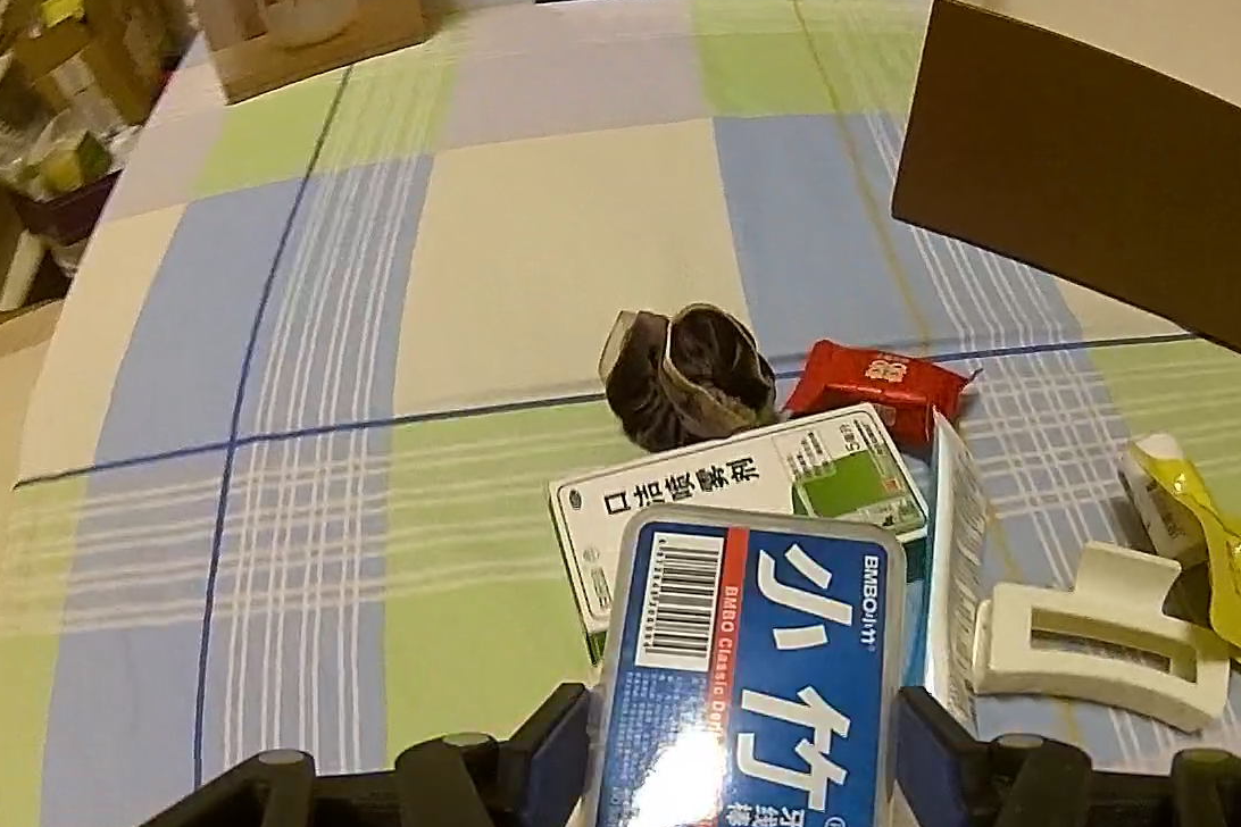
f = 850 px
The estimated distance from the dark scrunchie at (x=688, y=381) to the yellow pouch at (x=1234, y=571) is 19.2 cm.
The dark scrunchie at (x=688, y=381) measures 5.8 cm across.
As the crow flies, the brown open cardboard box at (x=1225, y=151) to the checked tablecloth at (x=429, y=234) is 34.9 cm.
Looking through the camera, the checked tablecloth at (x=429, y=234) is about 36.2 cm away.
In this photo, of the blue dental floss pick box at (x=746, y=699) and the brown open cardboard box at (x=1225, y=151), the more distant one is the brown open cardboard box.
As the crow flies, the red packet at (x=877, y=385) to the blue dental floss pick box at (x=746, y=699) is 18.5 cm.
